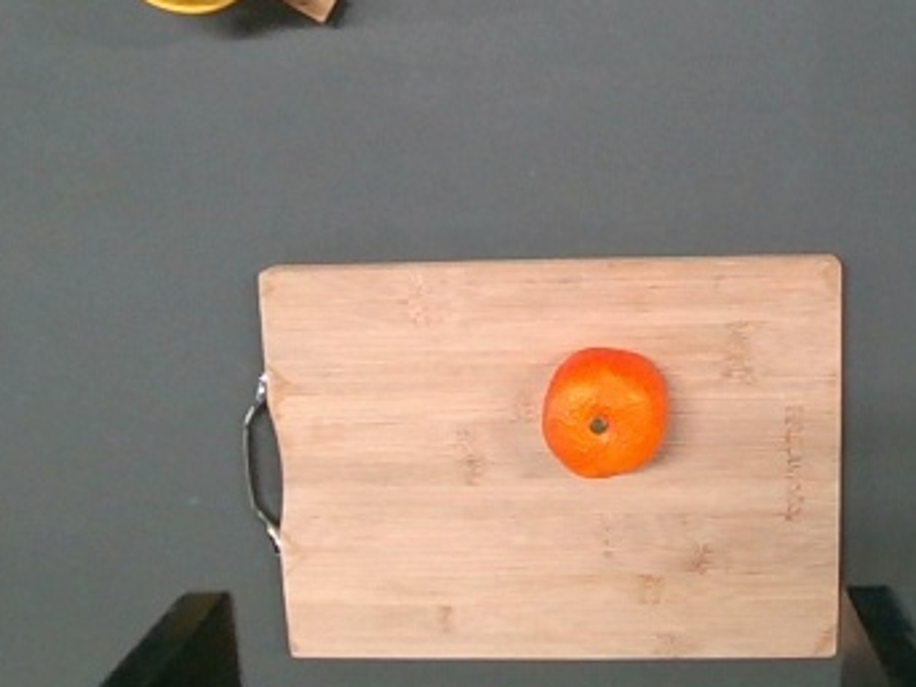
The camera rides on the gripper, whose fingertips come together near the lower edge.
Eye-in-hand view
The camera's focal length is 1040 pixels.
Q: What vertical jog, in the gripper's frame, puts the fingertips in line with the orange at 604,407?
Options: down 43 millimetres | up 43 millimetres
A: down 43 millimetres
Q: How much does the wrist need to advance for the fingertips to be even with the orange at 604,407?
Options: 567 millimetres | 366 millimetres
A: 366 millimetres
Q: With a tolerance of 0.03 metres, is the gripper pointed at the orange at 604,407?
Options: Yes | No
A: No
